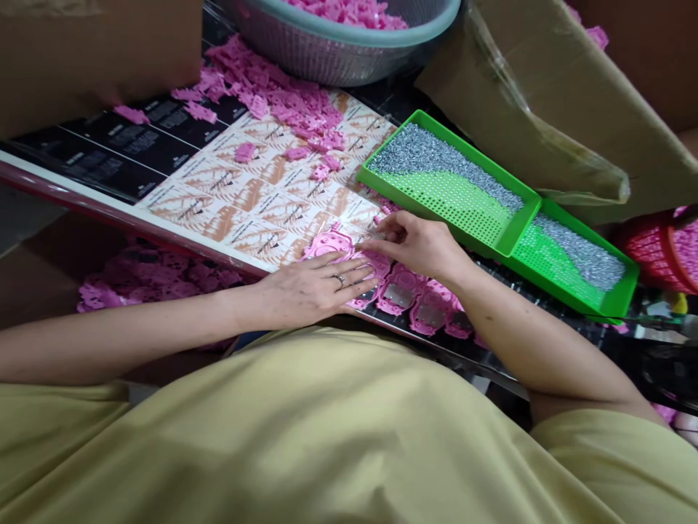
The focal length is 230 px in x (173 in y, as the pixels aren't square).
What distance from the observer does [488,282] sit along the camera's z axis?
218 mm

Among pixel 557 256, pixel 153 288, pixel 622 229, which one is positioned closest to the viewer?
pixel 557 256

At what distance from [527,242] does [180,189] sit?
18.63 inches

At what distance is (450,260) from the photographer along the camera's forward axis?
0.221 m

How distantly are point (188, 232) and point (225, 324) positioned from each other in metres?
0.130

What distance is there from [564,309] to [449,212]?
293 mm

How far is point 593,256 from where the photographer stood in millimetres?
391

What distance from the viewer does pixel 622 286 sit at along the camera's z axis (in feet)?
1.314

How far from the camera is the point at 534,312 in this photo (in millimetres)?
214

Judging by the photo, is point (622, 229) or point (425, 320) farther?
point (622, 229)

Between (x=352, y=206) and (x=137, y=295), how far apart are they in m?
0.614

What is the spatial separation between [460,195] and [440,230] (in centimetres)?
14.6

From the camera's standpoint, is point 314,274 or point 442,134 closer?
point 314,274

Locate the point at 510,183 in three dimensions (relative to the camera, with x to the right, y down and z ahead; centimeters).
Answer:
(23.8, -15.1, 34.2)

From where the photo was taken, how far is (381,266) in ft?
0.932

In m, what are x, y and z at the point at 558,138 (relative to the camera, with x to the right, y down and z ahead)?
(0.257, -0.200, 0.287)

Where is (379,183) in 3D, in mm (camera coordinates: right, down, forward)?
(38, -130, 289)

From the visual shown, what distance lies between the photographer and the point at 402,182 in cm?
30.5

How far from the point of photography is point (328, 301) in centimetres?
21.7

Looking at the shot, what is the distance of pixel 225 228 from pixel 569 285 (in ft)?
1.693

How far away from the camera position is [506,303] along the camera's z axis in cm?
21.3

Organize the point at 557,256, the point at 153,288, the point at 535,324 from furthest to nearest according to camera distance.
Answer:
1. the point at 153,288
2. the point at 557,256
3. the point at 535,324

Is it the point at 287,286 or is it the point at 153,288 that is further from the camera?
the point at 153,288
